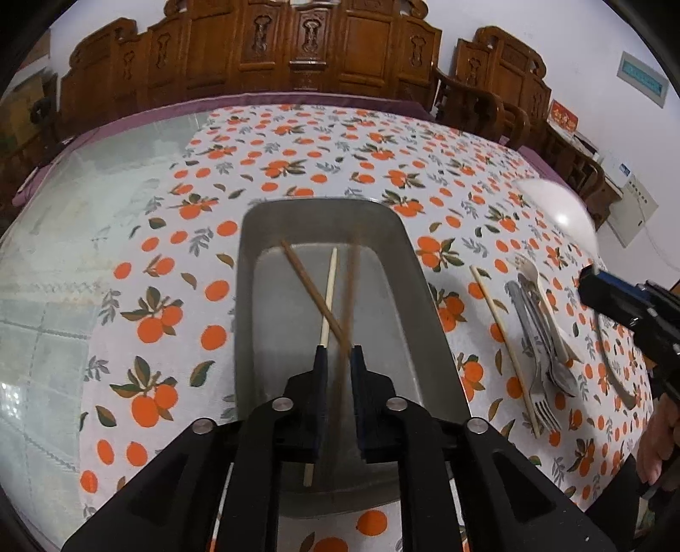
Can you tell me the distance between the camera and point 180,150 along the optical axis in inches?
12.90

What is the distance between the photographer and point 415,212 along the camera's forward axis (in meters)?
0.294

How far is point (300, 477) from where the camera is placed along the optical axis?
13.4 cm

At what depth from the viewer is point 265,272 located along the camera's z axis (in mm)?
215

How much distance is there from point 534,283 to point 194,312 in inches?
14.32

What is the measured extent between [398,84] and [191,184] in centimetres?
111.6

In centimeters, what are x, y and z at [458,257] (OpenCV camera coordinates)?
(13.0, -3.4, 26.3)

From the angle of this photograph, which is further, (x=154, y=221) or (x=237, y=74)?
(x=237, y=74)

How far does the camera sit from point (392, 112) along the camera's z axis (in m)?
0.837

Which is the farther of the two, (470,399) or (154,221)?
(154,221)

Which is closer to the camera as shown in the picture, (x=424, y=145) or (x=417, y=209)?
(x=417, y=209)

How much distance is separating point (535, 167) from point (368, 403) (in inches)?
48.86

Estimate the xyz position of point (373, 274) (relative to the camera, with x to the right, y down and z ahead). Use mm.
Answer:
(30, -13, 231)

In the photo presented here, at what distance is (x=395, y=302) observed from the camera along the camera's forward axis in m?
0.217

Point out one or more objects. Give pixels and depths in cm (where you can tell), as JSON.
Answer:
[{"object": "grey metal tray", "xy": [254, 237], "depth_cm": 20.0}, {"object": "pale chopstick", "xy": [329, 292], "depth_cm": 21.3}, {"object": "brown chopstick", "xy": [306, 284], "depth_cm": 21.5}, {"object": "ladle", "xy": [615, 378]}]

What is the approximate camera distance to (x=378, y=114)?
0.495 metres

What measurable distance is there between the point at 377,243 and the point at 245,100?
3.168 feet

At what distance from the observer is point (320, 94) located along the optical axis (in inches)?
34.56
